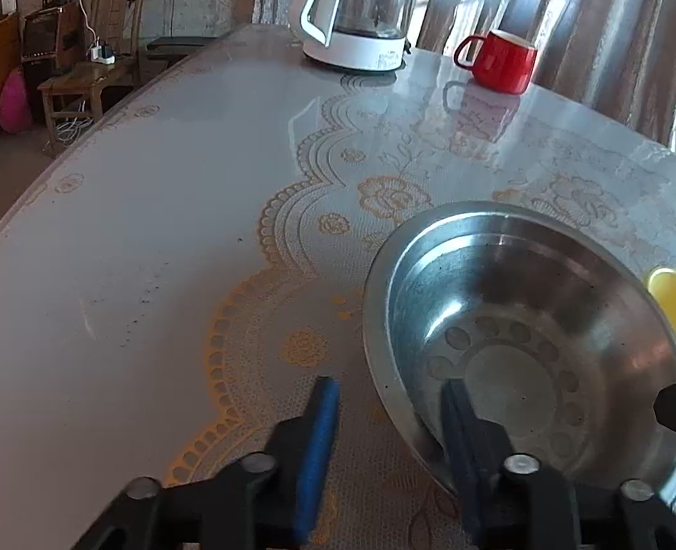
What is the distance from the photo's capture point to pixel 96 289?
19.2 cm

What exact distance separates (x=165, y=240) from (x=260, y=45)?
41.9cm

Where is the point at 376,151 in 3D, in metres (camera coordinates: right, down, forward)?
(0.032, -0.106, 0.322)

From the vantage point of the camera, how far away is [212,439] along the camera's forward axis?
0.495ft

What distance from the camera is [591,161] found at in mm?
409

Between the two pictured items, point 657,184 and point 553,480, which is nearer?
point 553,480

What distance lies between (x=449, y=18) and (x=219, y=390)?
5.478ft

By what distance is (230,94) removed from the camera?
0.37 metres

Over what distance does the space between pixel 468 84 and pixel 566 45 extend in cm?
131.8

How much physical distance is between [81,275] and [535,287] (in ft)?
0.87

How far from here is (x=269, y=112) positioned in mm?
346

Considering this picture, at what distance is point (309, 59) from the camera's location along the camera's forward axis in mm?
471

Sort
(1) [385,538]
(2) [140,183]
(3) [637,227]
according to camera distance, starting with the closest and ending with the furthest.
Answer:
(1) [385,538] < (2) [140,183] < (3) [637,227]

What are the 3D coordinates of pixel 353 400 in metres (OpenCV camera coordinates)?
(0.006, 0.057, 0.172)

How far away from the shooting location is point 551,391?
0.590 feet

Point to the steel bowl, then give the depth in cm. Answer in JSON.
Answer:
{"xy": [518, 331], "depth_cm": 20.0}

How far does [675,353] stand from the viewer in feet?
0.47

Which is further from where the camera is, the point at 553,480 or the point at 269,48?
the point at 269,48
